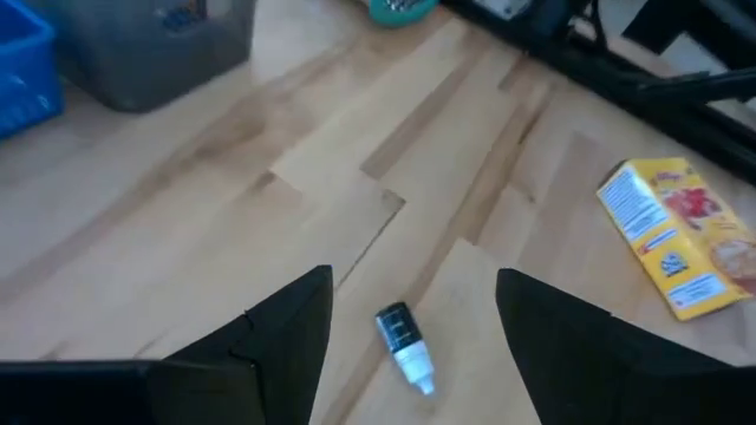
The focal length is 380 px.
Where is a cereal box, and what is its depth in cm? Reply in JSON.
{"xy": [691, 241], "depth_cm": 26.5}
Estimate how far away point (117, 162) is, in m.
0.23
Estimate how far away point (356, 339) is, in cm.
21.2
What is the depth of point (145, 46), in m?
0.22
